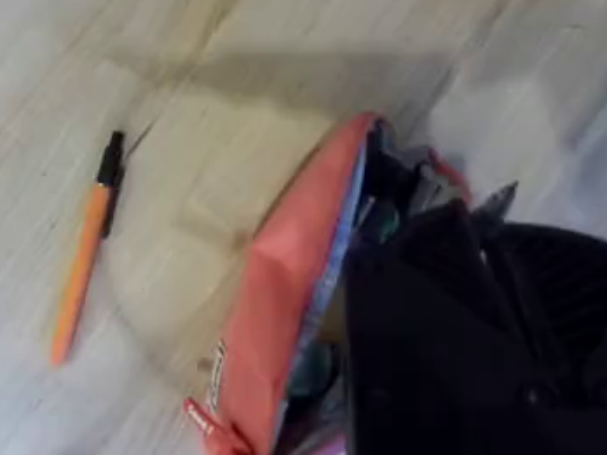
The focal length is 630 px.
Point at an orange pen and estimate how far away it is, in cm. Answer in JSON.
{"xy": [86, 246], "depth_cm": 37.9}
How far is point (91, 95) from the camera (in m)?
0.385
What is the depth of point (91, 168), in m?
0.385
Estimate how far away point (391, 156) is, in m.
0.359
